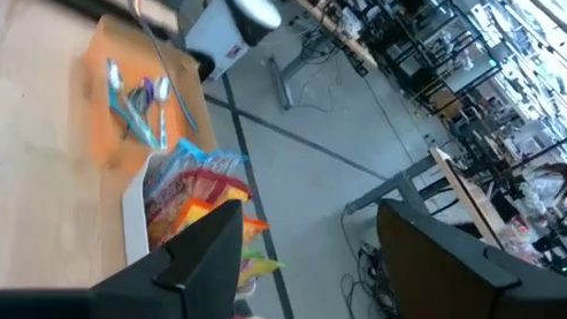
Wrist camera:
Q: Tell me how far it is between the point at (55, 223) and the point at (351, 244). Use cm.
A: 248.7 centimeters.
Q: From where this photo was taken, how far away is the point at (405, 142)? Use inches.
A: 210.3 inches.
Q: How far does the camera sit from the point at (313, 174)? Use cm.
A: 292.0 centimeters.
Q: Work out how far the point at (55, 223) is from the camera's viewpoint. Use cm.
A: 41.9 centimeters.
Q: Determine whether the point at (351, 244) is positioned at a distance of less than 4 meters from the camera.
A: Yes.
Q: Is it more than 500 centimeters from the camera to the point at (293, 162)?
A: No.
